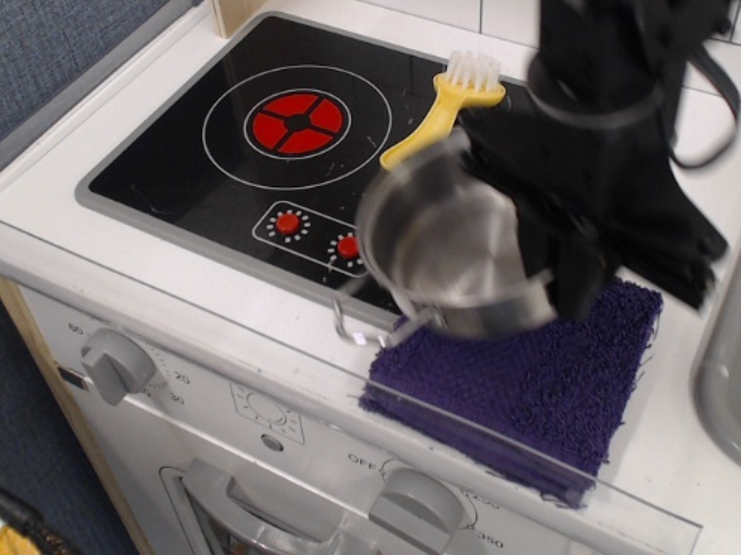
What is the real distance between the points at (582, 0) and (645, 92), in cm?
3.9
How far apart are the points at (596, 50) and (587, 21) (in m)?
0.008
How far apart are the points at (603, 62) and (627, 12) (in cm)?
1.6
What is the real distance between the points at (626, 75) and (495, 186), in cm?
9.3
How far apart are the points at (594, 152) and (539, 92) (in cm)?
2.6
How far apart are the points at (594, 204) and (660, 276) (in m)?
0.04
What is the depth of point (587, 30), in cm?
24.6
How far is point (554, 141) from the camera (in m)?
0.29
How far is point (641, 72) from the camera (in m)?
0.26
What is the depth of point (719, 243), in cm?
28.3
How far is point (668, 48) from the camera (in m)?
0.24
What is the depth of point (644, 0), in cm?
22.3
